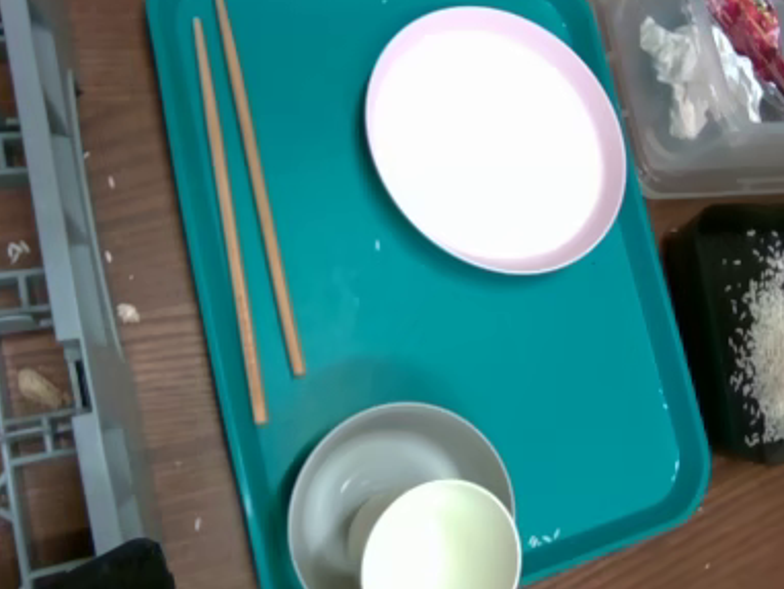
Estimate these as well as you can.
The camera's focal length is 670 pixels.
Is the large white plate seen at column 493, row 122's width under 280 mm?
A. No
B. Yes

B

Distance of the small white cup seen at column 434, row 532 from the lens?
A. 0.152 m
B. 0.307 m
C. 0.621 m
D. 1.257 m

B

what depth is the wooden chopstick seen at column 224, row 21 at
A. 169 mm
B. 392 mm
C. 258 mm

B

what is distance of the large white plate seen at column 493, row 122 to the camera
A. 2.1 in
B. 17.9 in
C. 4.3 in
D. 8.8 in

B

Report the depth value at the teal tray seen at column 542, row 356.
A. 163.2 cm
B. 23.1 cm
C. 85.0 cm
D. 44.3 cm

D

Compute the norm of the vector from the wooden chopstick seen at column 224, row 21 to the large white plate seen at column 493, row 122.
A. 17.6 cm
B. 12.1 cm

A

